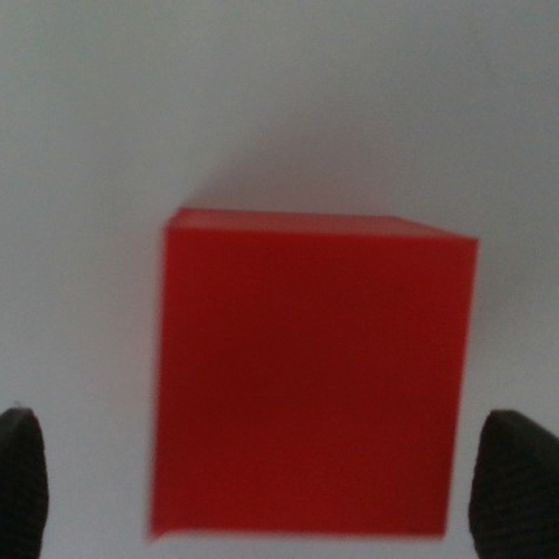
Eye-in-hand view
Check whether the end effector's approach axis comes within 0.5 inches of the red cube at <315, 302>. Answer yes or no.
no
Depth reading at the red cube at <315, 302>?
~4.3 inches
